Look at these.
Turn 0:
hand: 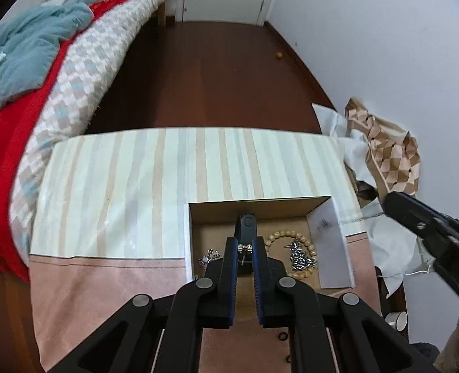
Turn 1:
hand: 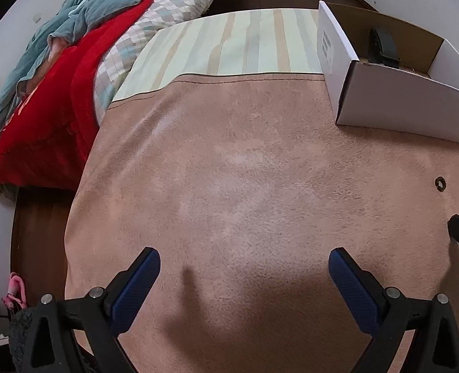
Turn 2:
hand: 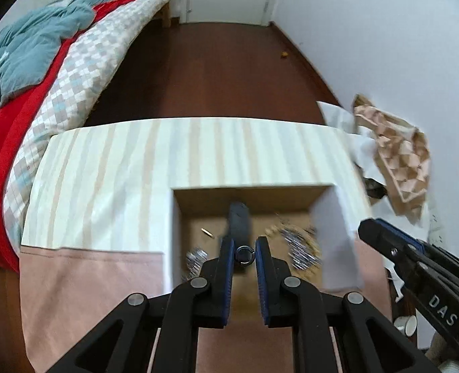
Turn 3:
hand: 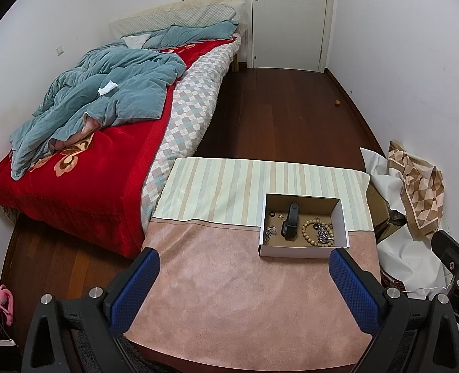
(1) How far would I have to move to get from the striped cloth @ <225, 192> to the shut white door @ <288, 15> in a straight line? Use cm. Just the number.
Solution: 209.6
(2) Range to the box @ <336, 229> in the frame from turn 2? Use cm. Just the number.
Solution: 19.4
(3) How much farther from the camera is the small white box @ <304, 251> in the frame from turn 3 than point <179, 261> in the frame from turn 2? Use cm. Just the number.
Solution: 16.4
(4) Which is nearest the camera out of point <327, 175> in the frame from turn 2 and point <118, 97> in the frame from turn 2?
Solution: point <327, 175> in the frame from turn 2
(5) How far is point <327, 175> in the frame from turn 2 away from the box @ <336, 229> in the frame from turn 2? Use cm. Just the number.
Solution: 11.7
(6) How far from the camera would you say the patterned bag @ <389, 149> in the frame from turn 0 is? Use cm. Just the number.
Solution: 58.7
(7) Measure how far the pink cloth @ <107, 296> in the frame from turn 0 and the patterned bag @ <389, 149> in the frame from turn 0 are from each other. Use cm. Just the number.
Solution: 88.8
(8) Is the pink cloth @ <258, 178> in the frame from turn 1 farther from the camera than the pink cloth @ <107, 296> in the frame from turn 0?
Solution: no
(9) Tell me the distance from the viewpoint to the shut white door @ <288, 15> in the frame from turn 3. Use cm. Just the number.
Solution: 148.6
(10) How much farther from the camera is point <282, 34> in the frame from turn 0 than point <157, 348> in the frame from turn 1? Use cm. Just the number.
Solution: 128.2
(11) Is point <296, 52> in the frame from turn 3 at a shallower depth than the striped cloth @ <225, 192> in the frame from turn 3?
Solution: no
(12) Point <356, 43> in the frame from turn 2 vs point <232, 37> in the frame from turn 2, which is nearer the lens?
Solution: point <356, 43> in the frame from turn 2
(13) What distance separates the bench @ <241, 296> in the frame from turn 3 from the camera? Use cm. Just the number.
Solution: 36.1
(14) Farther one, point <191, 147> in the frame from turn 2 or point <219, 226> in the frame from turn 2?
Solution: point <191, 147> in the frame from turn 2
